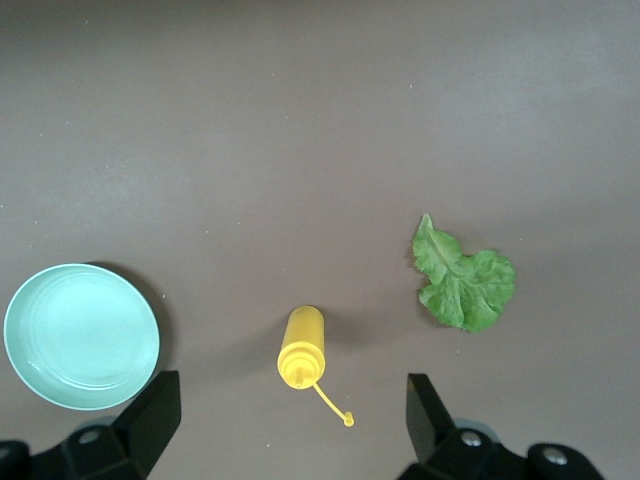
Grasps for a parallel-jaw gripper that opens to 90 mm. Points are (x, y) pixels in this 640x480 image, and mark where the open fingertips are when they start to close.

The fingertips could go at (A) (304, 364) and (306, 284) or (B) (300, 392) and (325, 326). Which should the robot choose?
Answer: B

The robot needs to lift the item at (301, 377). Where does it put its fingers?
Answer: [[269, 353], [335, 360]]

